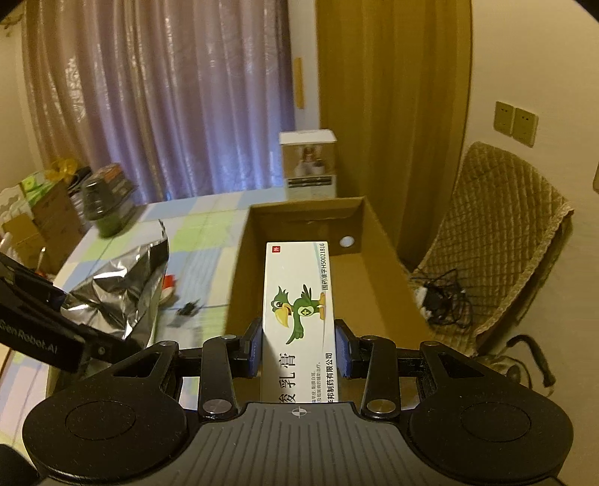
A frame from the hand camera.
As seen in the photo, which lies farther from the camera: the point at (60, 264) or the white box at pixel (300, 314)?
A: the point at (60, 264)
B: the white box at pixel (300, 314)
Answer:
A
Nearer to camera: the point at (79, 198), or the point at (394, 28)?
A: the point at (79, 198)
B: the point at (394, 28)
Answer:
B
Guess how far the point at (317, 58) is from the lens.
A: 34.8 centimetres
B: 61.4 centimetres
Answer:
B
